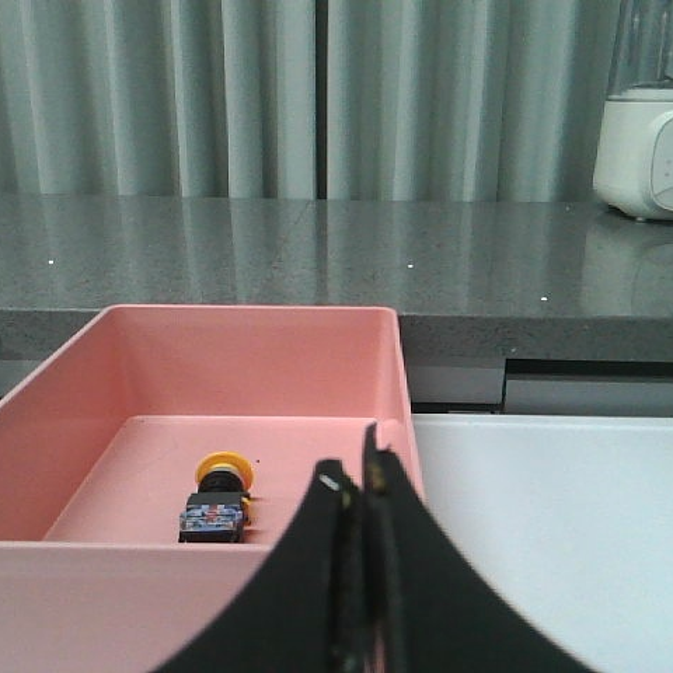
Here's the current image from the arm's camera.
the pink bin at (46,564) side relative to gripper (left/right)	left
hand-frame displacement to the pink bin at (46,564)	0.127 m left, then 0.123 m down, then 0.134 m forward
